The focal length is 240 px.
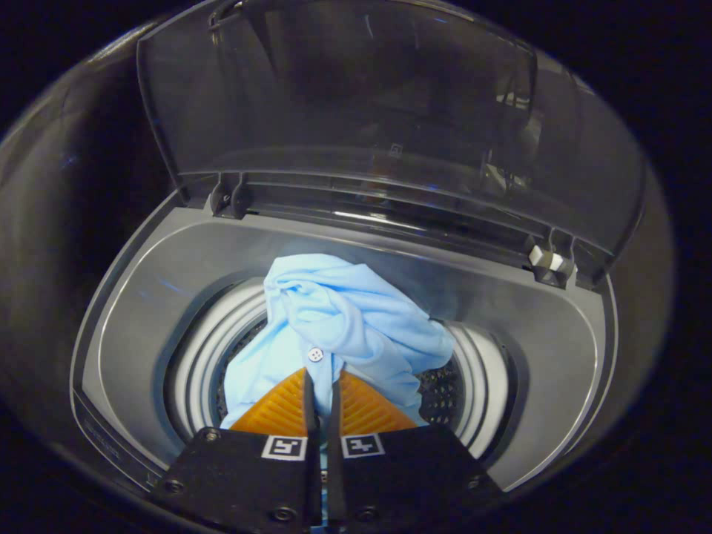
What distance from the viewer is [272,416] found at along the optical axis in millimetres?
83

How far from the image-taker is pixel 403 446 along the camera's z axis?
6.0cm

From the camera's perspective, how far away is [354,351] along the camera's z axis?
0.427ft

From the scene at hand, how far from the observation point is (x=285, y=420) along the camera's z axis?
0.266 ft

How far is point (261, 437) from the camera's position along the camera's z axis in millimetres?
60

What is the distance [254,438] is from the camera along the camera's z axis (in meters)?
0.058

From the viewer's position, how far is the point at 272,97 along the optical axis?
0.126 metres

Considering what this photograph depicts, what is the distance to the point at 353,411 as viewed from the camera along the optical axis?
3.68 inches

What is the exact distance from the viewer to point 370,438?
0.066m
